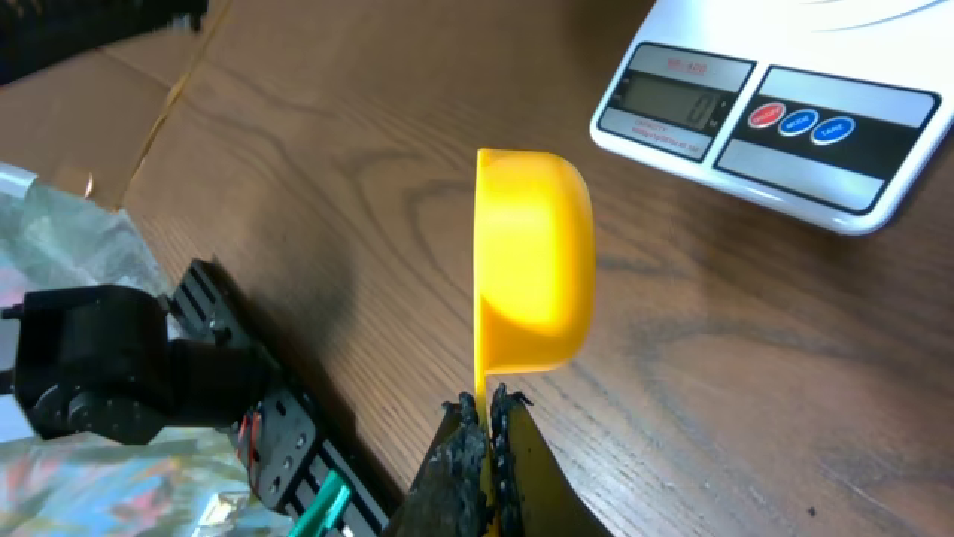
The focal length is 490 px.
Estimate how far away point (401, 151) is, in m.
0.404
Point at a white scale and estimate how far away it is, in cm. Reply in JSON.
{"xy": [780, 97], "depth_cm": 22.7}
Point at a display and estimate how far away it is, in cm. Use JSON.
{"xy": [677, 102], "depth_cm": 25.8}
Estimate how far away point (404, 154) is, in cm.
40.0
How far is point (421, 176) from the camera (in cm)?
38.1
